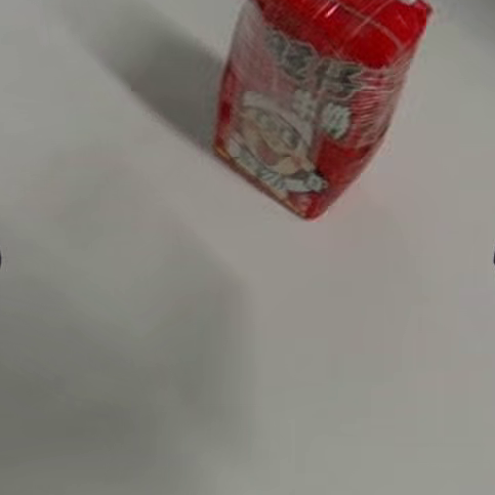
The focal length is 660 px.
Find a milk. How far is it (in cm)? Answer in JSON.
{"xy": [317, 68], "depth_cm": 17.6}
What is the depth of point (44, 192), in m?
0.247
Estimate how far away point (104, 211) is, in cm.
24.4
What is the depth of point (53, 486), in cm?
20.9
